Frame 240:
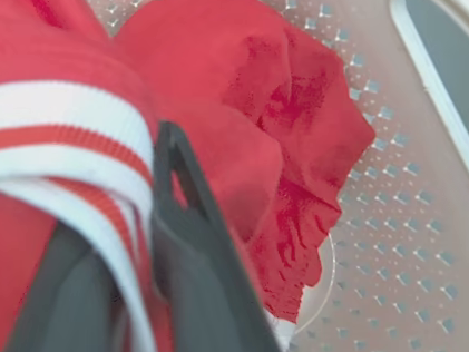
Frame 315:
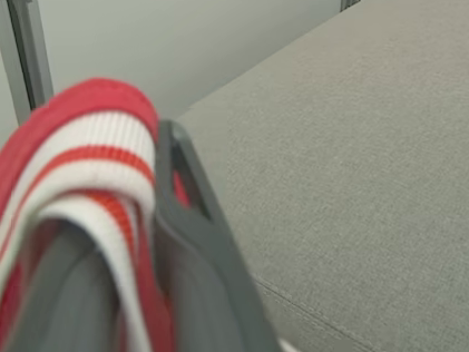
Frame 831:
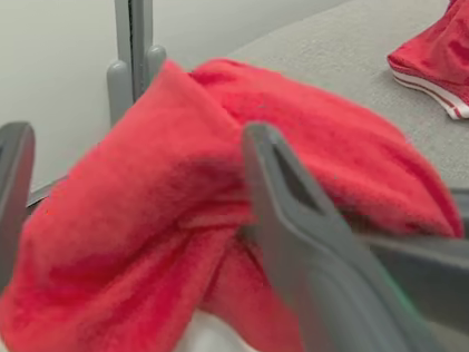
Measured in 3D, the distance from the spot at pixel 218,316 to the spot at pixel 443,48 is 41.3 cm.
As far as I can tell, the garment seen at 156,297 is 12.7 cm from the camera.
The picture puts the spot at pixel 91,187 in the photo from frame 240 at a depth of 7.9 cm.
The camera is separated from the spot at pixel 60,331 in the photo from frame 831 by 12.1 cm.
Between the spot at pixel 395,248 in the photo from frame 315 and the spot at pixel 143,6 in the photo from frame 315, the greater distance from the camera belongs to the spot at pixel 143,6 in the photo from frame 315.
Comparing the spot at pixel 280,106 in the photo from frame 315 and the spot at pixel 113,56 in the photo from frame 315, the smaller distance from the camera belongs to the spot at pixel 280,106 in the photo from frame 315.
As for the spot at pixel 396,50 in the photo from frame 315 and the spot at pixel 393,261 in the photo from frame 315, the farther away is the spot at pixel 396,50 in the photo from frame 315.
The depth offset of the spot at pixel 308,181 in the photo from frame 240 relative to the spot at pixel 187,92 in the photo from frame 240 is 3.6 cm.
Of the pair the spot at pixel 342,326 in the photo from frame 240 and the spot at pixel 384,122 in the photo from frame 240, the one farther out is the spot at pixel 342,326 in the photo from frame 240.
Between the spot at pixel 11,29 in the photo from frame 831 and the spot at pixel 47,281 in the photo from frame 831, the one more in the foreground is the spot at pixel 47,281 in the photo from frame 831.
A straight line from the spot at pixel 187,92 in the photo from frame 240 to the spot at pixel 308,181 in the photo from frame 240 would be 7.5 cm long.
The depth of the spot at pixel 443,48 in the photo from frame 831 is 47.7 cm.
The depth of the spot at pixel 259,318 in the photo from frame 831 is 13.0 cm.
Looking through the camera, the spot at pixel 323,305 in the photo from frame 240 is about 30.6 cm away.
